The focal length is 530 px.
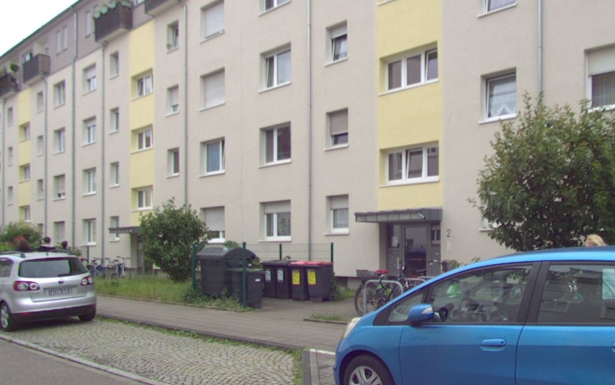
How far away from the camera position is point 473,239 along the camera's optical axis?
1352 cm

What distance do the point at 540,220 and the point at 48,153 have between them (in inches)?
1306

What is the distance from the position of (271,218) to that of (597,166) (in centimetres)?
1346

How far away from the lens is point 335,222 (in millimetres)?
17747

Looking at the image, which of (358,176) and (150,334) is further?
(358,176)

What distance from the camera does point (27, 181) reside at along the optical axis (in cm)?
3737

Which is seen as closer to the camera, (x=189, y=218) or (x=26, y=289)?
(x=26, y=289)

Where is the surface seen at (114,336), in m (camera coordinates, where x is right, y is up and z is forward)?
(-3.59, -2.63, 10.17)

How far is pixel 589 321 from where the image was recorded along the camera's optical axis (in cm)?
395

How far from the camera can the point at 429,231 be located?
17803 mm

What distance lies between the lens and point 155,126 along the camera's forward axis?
85.1 ft

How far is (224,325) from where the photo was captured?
10.6 meters

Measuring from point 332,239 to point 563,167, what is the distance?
31.7 ft

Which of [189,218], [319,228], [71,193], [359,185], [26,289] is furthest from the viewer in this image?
[71,193]

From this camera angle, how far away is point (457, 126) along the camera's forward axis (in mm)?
14166

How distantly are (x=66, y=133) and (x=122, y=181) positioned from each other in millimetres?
7998

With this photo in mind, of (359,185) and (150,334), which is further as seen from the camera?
(359,185)

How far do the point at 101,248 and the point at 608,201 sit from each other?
86.5 feet

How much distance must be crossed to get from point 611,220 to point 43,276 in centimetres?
1113

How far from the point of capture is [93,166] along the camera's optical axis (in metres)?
30.4

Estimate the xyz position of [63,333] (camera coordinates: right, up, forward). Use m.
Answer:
(-4.73, -2.71, 10.75)

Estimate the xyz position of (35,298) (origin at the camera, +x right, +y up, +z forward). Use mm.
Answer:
(-5463, -2097, 11221)

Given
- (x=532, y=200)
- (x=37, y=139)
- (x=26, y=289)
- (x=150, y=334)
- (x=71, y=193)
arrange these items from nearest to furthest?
(x=532, y=200) → (x=150, y=334) → (x=26, y=289) → (x=71, y=193) → (x=37, y=139)
